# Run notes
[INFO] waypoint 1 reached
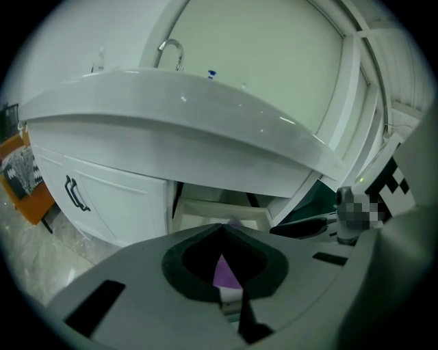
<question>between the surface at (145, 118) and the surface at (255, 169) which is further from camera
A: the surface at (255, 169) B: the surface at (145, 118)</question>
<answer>A</answer>
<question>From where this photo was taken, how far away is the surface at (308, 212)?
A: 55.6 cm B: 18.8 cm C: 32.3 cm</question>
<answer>A</answer>
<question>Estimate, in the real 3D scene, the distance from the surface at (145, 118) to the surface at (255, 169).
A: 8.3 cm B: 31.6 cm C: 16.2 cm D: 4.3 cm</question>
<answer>C</answer>
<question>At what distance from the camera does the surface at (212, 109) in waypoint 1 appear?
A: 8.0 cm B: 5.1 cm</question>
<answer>A</answer>
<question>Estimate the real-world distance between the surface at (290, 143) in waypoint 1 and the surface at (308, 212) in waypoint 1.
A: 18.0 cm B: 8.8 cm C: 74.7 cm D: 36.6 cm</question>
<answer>C</answer>
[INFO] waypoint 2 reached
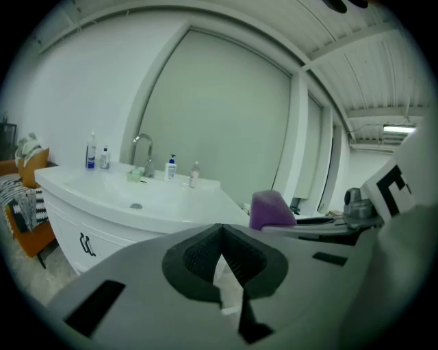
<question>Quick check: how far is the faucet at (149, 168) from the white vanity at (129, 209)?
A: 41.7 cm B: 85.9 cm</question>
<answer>A</answer>
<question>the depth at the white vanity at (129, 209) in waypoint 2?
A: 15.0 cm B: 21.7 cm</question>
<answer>B</answer>
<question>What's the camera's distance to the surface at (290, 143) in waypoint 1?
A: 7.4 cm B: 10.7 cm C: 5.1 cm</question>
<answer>B</answer>
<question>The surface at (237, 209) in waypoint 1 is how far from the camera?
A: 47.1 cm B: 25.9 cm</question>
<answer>B</answer>
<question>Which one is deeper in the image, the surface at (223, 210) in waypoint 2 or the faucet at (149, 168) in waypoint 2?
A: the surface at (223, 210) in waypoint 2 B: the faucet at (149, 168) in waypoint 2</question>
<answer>B</answer>
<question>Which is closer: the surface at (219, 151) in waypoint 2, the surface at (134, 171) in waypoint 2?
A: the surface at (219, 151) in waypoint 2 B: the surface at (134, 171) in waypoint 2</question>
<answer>B</answer>
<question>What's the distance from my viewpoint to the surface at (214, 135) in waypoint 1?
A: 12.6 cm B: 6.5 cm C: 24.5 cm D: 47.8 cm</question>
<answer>A</answer>
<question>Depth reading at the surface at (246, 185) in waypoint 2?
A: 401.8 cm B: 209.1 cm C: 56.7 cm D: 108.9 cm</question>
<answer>D</answer>
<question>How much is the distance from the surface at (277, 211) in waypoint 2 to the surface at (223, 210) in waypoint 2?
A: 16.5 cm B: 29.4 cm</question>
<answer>B</answer>
